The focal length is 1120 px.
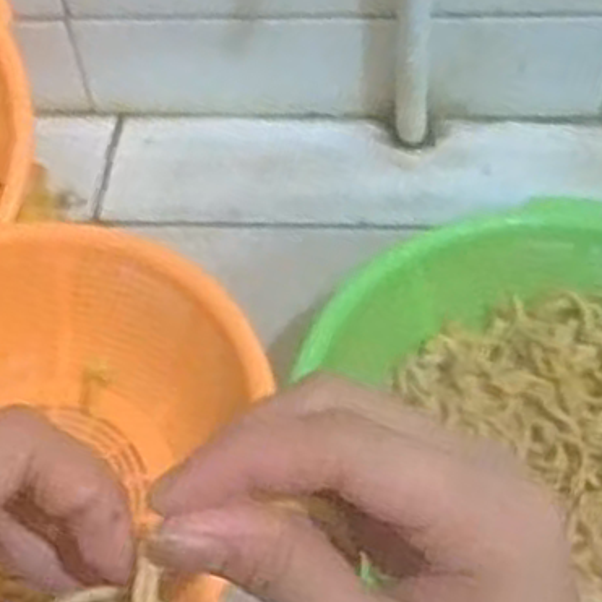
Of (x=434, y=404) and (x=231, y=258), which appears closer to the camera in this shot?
(x=434, y=404)

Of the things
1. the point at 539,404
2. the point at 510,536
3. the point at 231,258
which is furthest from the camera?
the point at 231,258

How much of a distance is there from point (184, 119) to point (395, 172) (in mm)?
174

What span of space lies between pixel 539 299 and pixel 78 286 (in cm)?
29.1

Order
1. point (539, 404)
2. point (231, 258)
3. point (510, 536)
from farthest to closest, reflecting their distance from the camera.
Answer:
point (231, 258) > point (539, 404) > point (510, 536)

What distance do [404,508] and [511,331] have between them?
1.550 feet

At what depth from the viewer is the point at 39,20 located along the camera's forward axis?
31.33 inches

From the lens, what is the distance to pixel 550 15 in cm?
78.8

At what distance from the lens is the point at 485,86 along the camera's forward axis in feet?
2.788

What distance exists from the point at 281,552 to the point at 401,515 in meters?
0.028

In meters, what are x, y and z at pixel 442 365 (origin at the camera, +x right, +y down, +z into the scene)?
(0.085, 0.038, 0.677)

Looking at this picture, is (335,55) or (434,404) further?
(335,55)

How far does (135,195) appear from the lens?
837mm

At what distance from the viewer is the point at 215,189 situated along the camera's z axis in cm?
83.3

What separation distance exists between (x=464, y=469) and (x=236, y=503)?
5.0cm

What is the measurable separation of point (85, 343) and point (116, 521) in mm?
484

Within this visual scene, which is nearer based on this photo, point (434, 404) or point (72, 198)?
point (434, 404)

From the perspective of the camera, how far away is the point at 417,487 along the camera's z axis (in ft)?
0.788

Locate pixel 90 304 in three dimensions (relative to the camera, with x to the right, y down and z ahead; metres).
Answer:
(-0.134, 0.002, 0.713)

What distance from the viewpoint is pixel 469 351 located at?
678mm

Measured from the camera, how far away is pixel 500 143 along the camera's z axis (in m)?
0.845

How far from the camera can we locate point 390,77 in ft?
2.686

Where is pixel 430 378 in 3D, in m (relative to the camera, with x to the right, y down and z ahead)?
(0.077, 0.046, 0.674)
